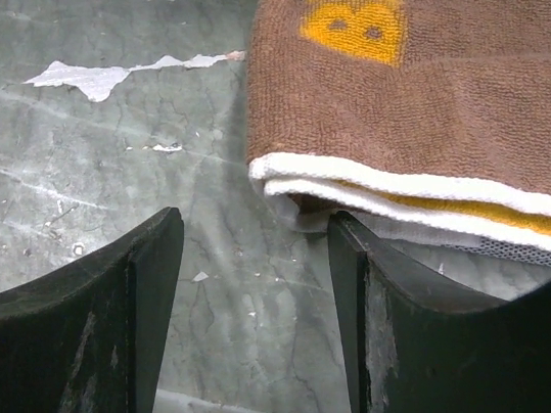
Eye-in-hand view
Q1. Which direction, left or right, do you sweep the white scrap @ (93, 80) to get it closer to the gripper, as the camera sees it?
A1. Right.

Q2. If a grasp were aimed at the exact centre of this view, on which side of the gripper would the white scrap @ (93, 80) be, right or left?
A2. Left.

